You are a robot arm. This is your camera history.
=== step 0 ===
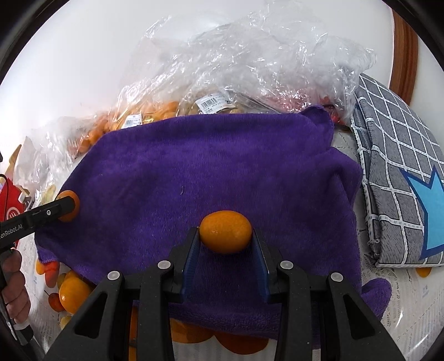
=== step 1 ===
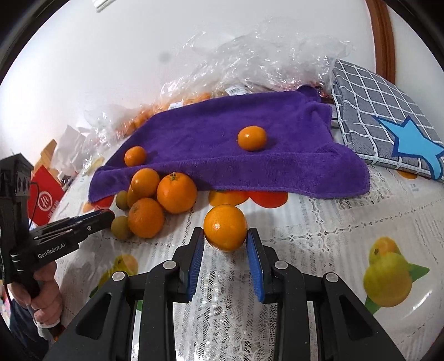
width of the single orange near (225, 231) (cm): 2.9
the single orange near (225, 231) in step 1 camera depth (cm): 10.4
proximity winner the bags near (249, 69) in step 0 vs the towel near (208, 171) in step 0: towel
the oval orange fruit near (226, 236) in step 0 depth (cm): 10.5
